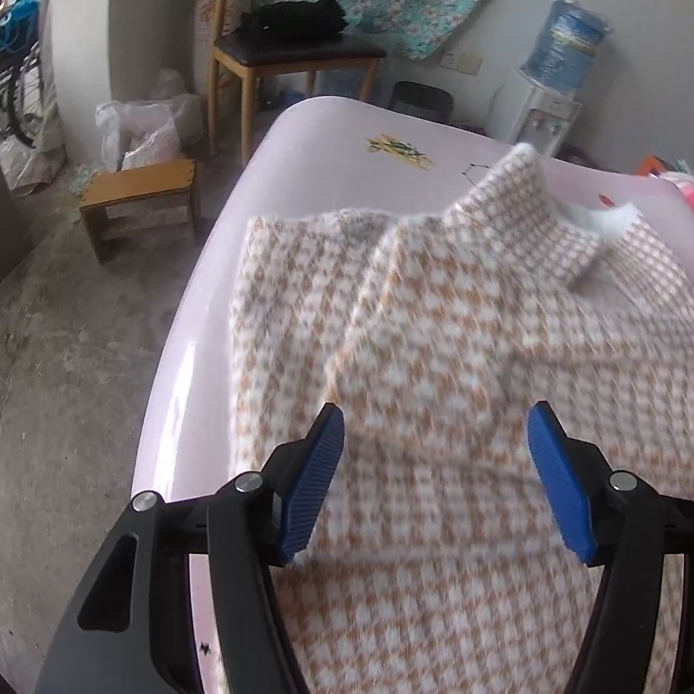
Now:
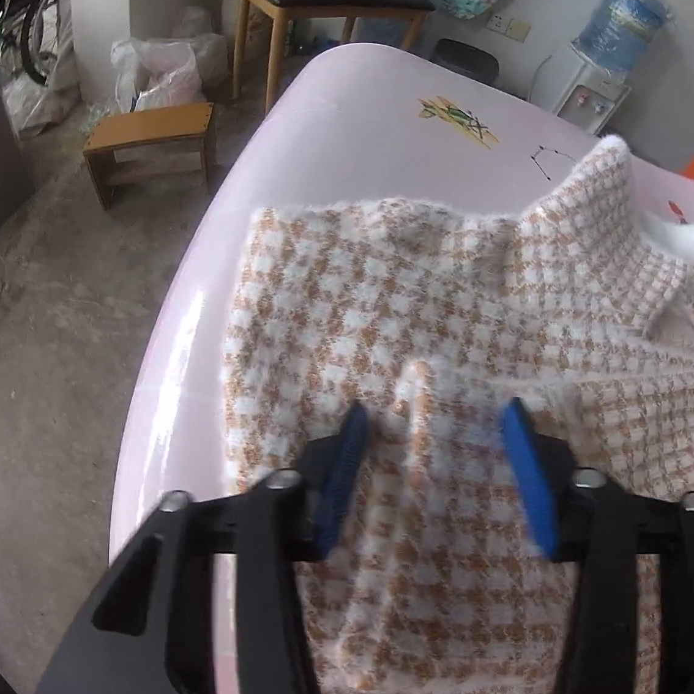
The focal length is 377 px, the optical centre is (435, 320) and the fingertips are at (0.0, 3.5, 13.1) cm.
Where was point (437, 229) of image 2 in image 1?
[378, 227]
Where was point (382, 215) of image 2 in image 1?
[337, 219]
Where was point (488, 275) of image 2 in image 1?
[413, 256]
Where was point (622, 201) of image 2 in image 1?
[533, 193]
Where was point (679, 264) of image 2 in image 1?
[595, 237]
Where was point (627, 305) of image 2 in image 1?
[542, 270]
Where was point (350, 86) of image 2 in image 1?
[312, 133]
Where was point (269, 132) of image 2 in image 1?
[250, 177]
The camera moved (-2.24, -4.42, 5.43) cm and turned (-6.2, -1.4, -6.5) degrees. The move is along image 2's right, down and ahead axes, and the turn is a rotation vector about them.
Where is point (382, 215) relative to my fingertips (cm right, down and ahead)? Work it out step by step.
Match in image 1: (337, 219)
Lens distortion: too large to triangulate
Depth by eye ≈ 15.3 cm
Right of the camera = (x - centre x) × depth / focal length = (382 - 435) × 15.3 / 377 = -2.2 cm
Down from the camera = (y - centre y) × depth / focal length = (215 - 320) × 15.3 / 377 = -4.3 cm
Offset = (right, down, depth) - fingertips = (-2.2, -4.3, 15.3) - (0.0, 3.5, 13.1) = (-2.2, -7.8, 2.2) cm
Between the fingers? no
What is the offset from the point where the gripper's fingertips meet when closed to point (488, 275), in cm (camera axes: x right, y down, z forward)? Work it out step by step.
Match in image 1: (413, 256)
Lens distortion: small
With the camera's turn undone = (413, 256) rotated by (6.2, 1.4, 6.5) degrees = (432, 212)
Disparity in y = 212 - 275 = -63 px
Pixels from centre = 212 - 320 = -108 px
Depth = (focal length × move down - pixels from centre × move ahead) / disparity = (377 × (-4.42) - (-108) × 5.43) / (-63) = (-1666.34 - (-586.44)) / (-63) = -1079.9 / (-63) = 17.1 cm
Right of the camera = (x - centre x) × depth / focal length = (488 - 435) × 17.1 / 377 = 2.4 cm
Down from the camera = (y - centre y) × depth / focal length = (275 - 320) × 17.1 / 377 = -2.0 cm
Offset = (right, down, depth) - fingertips = (2.4, -2.0, 17.1) - (0.0, 3.5, 13.1) = (2.4, -5.5, 4.0) cm
Between the fingers? no
